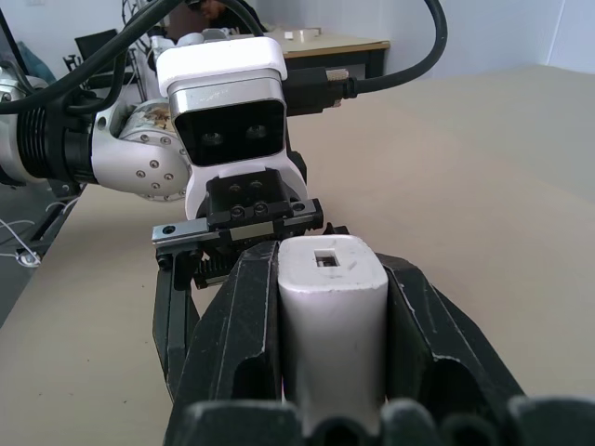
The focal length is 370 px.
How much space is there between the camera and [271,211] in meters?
0.156

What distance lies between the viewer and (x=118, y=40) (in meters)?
0.133

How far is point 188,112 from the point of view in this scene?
0.132 metres

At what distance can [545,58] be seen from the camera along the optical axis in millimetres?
750

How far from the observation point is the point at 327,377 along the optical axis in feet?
0.246

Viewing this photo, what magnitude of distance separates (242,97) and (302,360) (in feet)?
0.321

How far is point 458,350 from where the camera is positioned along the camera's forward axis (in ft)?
0.197

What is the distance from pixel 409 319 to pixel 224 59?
0.360ft

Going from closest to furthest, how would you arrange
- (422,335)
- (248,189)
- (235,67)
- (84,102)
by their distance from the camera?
(422,335), (235,67), (248,189), (84,102)

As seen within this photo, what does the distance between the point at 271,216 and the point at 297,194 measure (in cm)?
3.5

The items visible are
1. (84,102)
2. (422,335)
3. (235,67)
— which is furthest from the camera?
(84,102)

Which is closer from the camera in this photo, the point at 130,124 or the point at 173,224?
the point at 173,224

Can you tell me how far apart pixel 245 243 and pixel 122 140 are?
0.419 feet

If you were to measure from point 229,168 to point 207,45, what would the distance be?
0.192ft

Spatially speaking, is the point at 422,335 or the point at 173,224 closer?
the point at 422,335

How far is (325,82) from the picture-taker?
0.516 feet

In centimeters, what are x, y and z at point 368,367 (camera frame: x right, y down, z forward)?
(1.6, 3.0, 7.4)

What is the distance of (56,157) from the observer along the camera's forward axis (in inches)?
8.97

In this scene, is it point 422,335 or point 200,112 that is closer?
point 422,335

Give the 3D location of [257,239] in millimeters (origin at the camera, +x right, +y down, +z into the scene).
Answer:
(-15, 7, 159)

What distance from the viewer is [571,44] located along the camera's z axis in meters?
0.696

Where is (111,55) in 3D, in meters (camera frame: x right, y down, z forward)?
(-0.067, -0.062, 0.136)

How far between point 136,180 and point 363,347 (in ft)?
0.694
